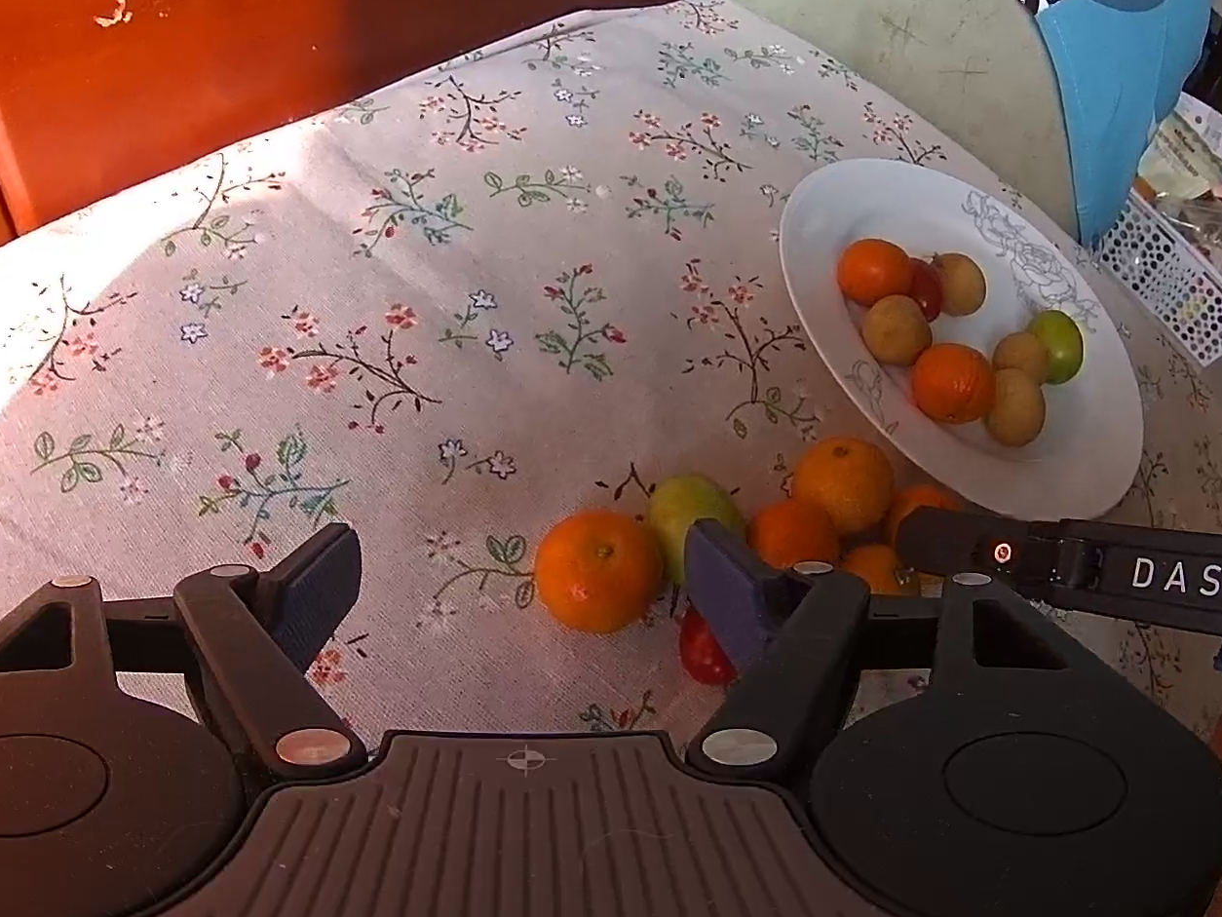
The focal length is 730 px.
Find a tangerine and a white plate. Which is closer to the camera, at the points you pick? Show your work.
Tangerine: pixel (600, 563), depth ≈ 17.5 cm
White plate: pixel (1076, 471), depth ≈ 23.5 cm
Comparison: 17.5 < 23.5
Answer: tangerine
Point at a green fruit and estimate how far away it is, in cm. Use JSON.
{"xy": [1060, 334], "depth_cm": 25.3}
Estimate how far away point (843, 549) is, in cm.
19.8
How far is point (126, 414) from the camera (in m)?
0.202
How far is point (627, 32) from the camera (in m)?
0.393
